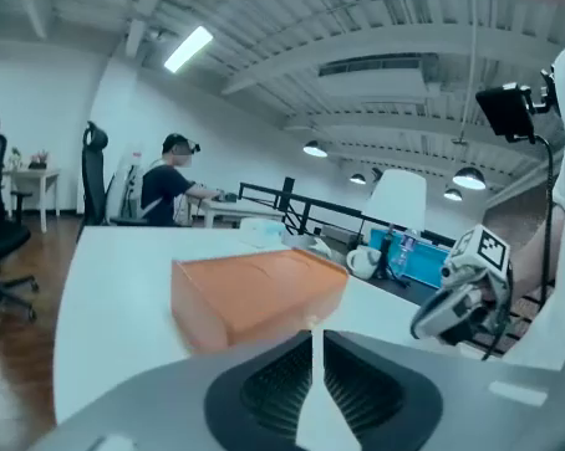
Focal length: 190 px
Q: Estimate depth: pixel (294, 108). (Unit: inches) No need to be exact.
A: 163
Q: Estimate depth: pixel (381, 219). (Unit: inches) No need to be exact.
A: 22
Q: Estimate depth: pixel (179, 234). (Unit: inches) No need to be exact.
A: 23
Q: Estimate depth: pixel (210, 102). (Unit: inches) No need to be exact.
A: 139
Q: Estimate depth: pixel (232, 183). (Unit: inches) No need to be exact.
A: 163
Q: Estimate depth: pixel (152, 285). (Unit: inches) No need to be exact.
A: 12
